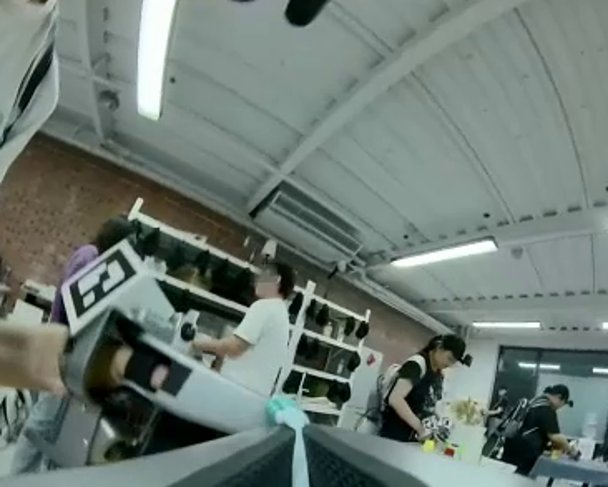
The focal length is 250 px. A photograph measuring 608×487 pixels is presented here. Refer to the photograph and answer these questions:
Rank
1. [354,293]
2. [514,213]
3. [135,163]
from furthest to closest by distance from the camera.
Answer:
[354,293], [135,163], [514,213]

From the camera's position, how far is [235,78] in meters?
1.886

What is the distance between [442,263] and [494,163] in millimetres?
1900

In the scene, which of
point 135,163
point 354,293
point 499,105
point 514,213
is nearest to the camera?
point 499,105

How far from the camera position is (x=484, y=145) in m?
1.693

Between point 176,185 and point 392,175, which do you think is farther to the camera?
point 176,185

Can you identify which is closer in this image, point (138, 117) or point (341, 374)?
point (138, 117)

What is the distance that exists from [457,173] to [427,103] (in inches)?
28.23

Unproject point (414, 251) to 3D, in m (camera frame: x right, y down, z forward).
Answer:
(1.457, 0.073, 3.195)

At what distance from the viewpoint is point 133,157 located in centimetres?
285.7

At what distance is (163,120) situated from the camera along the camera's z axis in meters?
2.425

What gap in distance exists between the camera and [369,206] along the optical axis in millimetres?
2866

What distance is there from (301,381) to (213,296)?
4.392 feet

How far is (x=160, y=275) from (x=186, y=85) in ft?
5.570

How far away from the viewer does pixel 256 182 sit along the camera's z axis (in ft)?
9.999

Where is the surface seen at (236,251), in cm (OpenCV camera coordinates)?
(-86.6, 9.2, 319.7)

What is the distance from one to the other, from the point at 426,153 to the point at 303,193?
4.509ft

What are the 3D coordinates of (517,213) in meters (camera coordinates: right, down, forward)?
(2.055, -0.389, 2.065)

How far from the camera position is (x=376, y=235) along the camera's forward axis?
127.37 inches

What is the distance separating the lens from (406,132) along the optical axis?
1897 millimetres

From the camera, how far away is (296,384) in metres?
2.482

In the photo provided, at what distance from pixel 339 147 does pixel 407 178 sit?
27.40 inches
